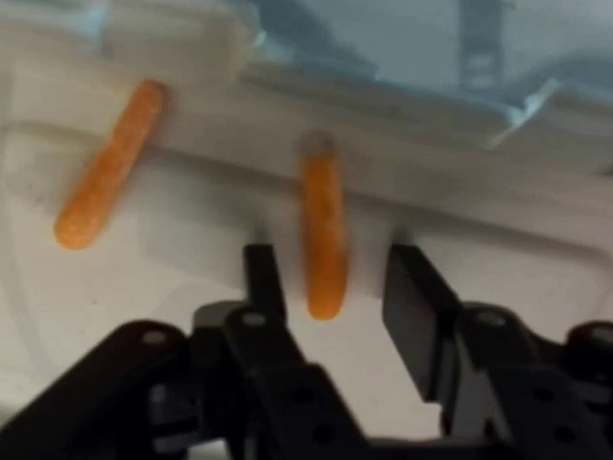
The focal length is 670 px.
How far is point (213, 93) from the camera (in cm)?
15.3
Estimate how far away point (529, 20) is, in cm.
14.7
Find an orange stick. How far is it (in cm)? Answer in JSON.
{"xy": [89, 205], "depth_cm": 16.0}
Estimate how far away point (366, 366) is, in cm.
18.8
